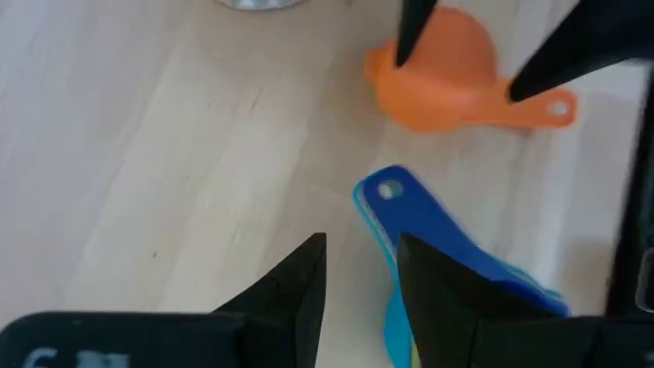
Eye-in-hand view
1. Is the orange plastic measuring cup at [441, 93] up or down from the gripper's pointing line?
Up.
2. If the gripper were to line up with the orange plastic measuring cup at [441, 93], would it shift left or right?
Right.
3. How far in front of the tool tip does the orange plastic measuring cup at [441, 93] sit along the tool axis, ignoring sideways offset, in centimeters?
~9.7 cm.
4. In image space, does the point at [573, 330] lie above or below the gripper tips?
Below.
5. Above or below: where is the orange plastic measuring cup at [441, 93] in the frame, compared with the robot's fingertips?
Above.
